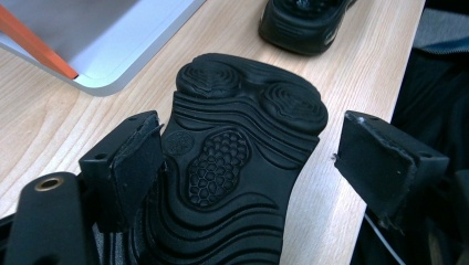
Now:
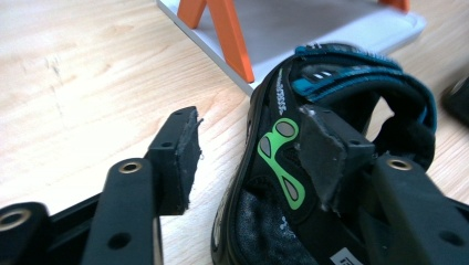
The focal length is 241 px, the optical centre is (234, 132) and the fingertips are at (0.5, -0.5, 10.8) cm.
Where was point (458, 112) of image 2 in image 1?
[268, 39]
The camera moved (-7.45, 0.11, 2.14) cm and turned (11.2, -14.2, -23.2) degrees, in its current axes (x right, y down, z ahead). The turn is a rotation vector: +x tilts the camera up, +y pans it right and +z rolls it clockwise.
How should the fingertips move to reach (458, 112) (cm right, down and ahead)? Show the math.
Match in image 1: (268, 39)
Lens distortion: small
Without the rotation = (268, 39) rotated by (-11.2, 14.2, 23.2) degrees = (354, 117)
Disparity in x = 354 − 458 = -104 px
Pixels from centre = 354 − 234 = 120 px
Depth = (focal length × move right − pixels from centre × move ahead) ÷ disparity = (241 × (-7.45) − 120 × 2.14) ÷ (-104) = (-1795.45 − 256.8) ÷ (-104) = -2052.25 ÷ (-104) = 19.7 cm
Right of the camera ≈ 18.5 cm
Down from the camera ≈ -1.7 cm
Offset = (right, down, depth) − fingertips = (18.5, -1.7, 19.7) − (0.5, -0.5, 10.8) = (18.0, -1.2, 8.9) cm
Between the fingers? no
